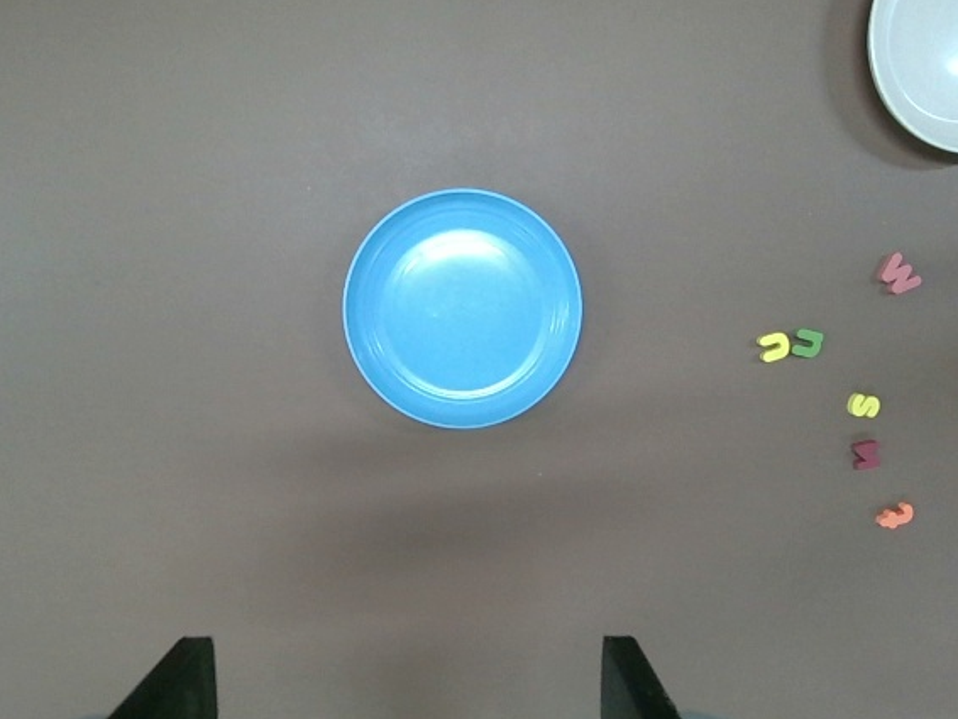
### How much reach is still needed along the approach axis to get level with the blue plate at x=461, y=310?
407 mm

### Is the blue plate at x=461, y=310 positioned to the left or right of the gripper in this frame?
Right

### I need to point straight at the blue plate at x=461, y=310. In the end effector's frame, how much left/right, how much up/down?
Right by 17 mm / up by 106 mm

